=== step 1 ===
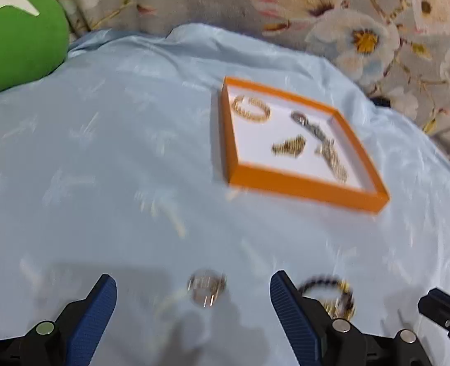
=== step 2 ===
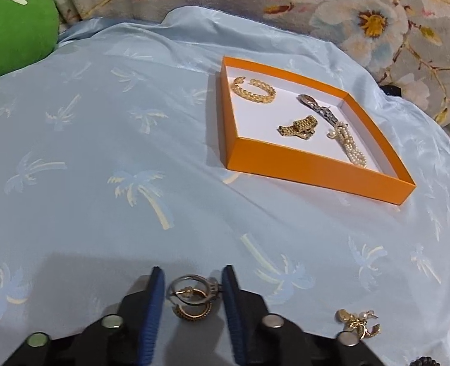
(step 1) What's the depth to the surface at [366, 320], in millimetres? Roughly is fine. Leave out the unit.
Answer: 178
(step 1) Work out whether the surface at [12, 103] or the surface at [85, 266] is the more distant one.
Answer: surface at [12, 103]
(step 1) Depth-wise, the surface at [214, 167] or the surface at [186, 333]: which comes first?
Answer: surface at [186, 333]
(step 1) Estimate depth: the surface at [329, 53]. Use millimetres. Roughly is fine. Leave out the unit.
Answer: 471
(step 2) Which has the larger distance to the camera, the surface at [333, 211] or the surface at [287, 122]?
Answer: surface at [287, 122]
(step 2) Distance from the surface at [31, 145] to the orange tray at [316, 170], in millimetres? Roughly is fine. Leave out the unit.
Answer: 236
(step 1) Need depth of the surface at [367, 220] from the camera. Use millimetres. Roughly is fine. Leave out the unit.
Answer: 274
